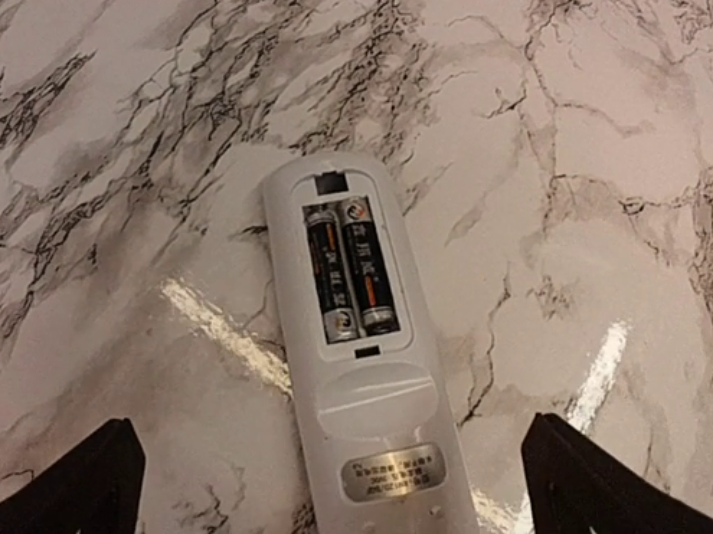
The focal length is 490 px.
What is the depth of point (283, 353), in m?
0.151
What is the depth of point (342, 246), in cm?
14.9
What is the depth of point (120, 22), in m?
0.234
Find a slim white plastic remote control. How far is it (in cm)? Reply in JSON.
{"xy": [378, 432], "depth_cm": 11.9}
